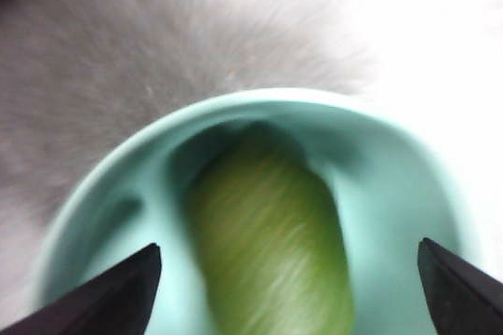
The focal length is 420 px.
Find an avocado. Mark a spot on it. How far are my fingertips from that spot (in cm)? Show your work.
Where the fingertips would meet: pixel (294, 252), depth ≈ 12.3 cm
Avocado: pixel (271, 257), depth ≈ 12.1 cm
Ahead = object depth - fingertip depth = 12.1 - 12.3 = -0.2 cm
Right of the fingertips ≈ -0.7 cm
Down from the fingertips ≈ 0.1 cm
Distance = √(ahead² + right² + down²) = √((-0.2)² + (-0.7)² + 0.1²) = 0.7 cm
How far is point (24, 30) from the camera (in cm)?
13.6
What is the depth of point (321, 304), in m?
0.127
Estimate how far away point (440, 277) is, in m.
0.105
